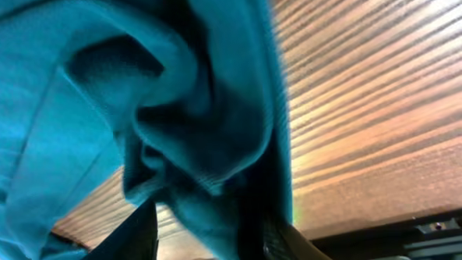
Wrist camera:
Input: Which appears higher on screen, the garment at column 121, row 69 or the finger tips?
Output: the garment at column 121, row 69
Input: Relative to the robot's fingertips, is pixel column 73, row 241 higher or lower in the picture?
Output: lower
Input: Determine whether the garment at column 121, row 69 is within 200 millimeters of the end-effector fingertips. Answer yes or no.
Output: yes
